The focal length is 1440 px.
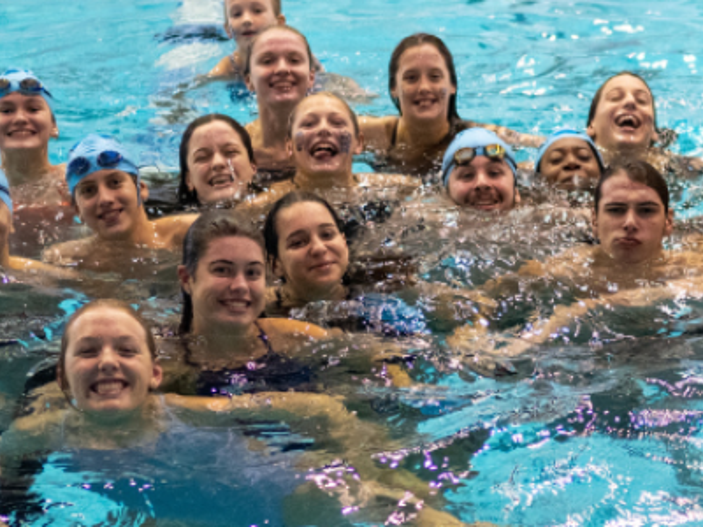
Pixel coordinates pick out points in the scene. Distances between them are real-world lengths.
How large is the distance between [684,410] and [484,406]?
72 centimetres

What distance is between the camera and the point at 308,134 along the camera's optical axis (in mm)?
7001

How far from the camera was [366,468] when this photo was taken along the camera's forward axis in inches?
189

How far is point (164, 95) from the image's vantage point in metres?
10.4

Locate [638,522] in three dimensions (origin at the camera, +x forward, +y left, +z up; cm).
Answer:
(458, -91, -82)

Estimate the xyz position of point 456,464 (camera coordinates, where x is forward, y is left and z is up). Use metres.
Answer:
(4.97, -0.36, -0.69)

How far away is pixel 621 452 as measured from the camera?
5001 millimetres

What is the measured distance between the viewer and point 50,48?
12119 millimetres

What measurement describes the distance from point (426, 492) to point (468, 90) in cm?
650

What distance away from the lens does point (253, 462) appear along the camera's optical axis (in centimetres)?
475

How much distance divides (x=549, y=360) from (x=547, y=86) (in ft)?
18.7

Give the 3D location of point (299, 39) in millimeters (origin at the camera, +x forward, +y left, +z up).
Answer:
(7921, 288, 1237)

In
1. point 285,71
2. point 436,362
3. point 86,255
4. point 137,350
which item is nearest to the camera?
point 137,350

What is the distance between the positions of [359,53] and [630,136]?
15.8 ft

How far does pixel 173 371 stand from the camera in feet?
16.9

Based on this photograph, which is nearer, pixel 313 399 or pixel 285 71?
pixel 313 399

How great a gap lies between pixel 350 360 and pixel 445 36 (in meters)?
7.64

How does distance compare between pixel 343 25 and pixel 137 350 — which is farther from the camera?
pixel 343 25

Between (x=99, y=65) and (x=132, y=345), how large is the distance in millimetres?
7246

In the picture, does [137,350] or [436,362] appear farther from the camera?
[436,362]

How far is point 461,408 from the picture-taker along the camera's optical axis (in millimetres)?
5244

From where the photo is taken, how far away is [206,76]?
411 inches

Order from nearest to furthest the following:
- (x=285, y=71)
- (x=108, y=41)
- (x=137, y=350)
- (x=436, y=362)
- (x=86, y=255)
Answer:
(x=137, y=350) < (x=436, y=362) < (x=86, y=255) < (x=285, y=71) < (x=108, y=41)
